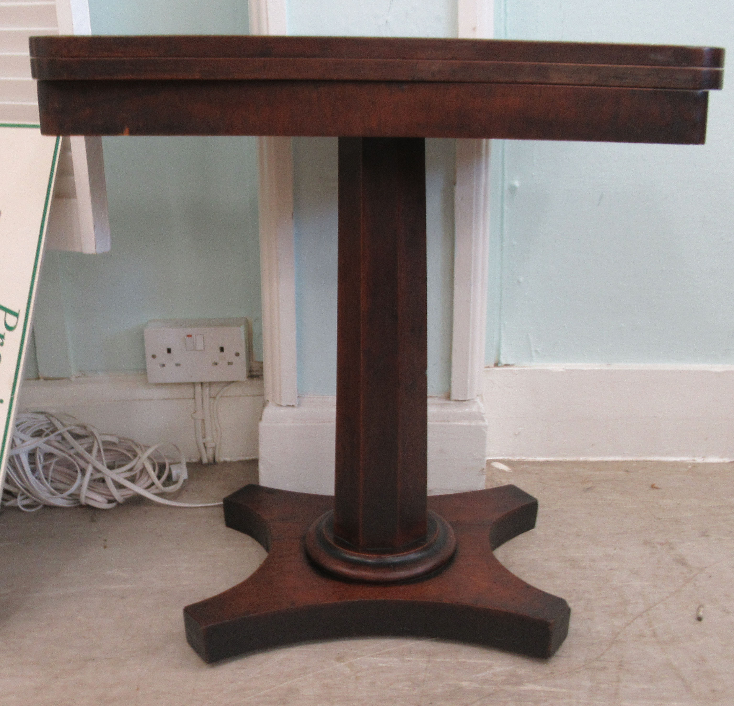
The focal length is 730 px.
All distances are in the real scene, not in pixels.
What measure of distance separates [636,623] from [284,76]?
737 mm

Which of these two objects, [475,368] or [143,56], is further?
[475,368]

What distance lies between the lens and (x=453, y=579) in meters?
0.89

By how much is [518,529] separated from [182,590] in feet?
1.61

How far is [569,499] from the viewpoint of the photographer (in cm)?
120

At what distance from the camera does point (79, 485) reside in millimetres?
1173

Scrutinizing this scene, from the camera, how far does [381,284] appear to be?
83cm

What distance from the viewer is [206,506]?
3.86 feet

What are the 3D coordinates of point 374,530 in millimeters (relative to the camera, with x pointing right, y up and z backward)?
(9, -219, -899)

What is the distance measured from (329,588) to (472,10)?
31.9 inches

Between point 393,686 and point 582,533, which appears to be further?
point 582,533

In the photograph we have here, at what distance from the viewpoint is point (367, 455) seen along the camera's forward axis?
0.88m

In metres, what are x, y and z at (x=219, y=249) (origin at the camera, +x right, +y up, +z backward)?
(-0.26, 0.18, -1.26)

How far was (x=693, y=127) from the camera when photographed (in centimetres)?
66

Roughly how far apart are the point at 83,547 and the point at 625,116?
90 cm

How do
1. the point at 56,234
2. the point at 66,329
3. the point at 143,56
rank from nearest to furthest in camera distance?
the point at 143,56, the point at 56,234, the point at 66,329

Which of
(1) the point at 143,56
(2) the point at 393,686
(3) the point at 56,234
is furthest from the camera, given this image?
(3) the point at 56,234

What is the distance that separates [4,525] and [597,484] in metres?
0.96

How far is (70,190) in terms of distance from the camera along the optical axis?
1003 mm

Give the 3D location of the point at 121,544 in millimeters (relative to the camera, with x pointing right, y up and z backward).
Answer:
(-358, -279, -1062)

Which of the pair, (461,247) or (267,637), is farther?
(461,247)

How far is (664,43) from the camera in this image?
1.04 meters

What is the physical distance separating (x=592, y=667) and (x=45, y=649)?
0.62 meters
